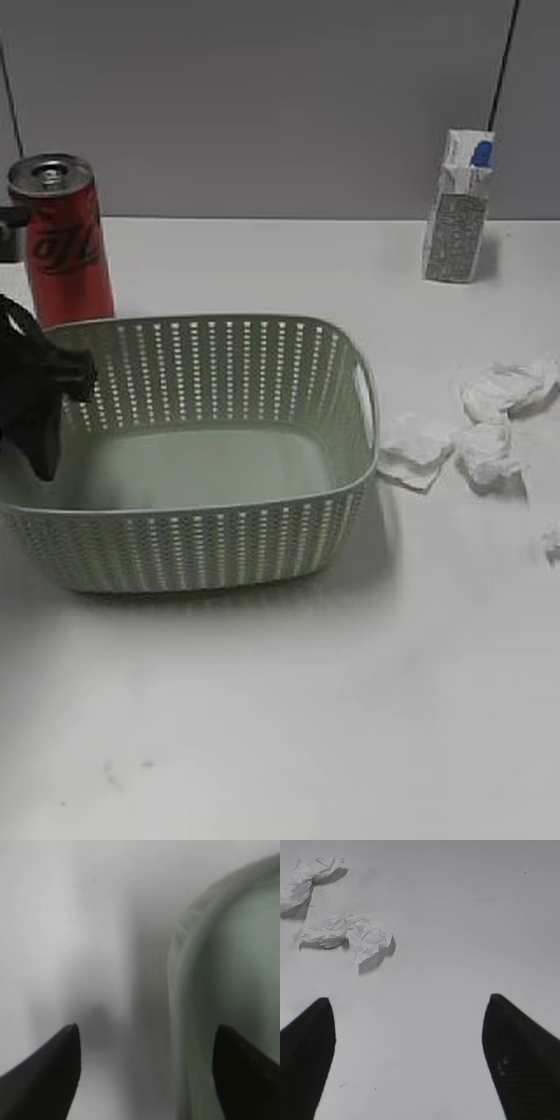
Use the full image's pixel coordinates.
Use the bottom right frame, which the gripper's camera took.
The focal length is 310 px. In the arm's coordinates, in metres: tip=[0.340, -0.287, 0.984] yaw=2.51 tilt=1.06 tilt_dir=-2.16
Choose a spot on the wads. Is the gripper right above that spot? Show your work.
Wads: at (305, 879)
Spot straight below the gripper: (425, 1113)
Offset right in the image ≈ -0.159 m
Offset up in the image ≈ 0.306 m
Image right, in the arm's axes = (cos(yaw), sin(yaw)) = (cos(2.51), sin(2.51)) = (-0.807, 0.590)
Image up, in the arm's axes = (-sin(yaw), cos(yaw)) = (-0.590, -0.807)
Move = offset right × image right + offset up × image up = -0.159 × (-0.807, 0.590) + 0.306 × (-0.590, -0.807) = (-0.052, -0.341) m
New position = tip + move = (0.340, -0.287) + (-0.052, -0.341) = (0.288, -0.628) m
Distance to move = √((-0.052)² + (-0.341)²) = 0.345 m
Lined up (within 0.02 m)? 0.345 ≥ 0.02, so no
